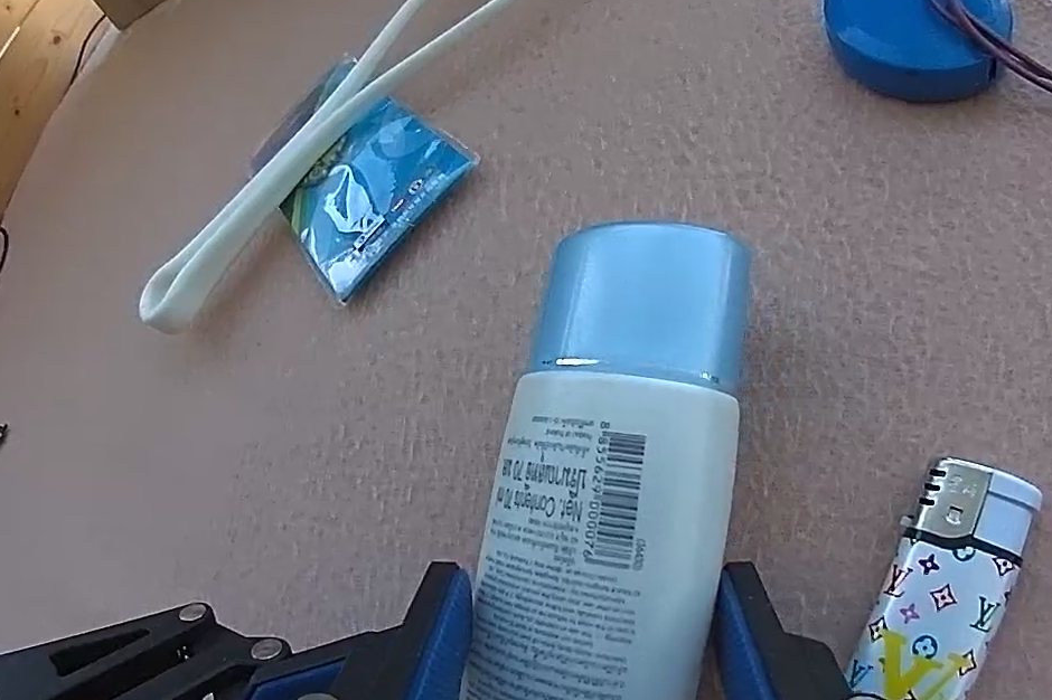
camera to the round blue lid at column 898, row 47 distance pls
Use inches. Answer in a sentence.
In camera coordinates, the round blue lid at column 898, row 47 has a depth of 5.4 inches.
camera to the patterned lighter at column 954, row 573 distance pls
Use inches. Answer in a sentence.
In camera coordinates, the patterned lighter at column 954, row 573 has a depth of 4.1 inches.
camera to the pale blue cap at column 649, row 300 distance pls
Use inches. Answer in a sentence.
In camera coordinates, the pale blue cap at column 649, row 300 has a depth of 4.9 inches.
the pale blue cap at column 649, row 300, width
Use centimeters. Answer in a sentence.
Width-wise, the pale blue cap at column 649, row 300 comes in at 3.8 centimeters.
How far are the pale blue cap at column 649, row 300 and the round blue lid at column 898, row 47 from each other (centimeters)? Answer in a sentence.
The real-world distance between the pale blue cap at column 649, row 300 and the round blue lid at column 898, row 47 is approximately 9.2 centimeters.
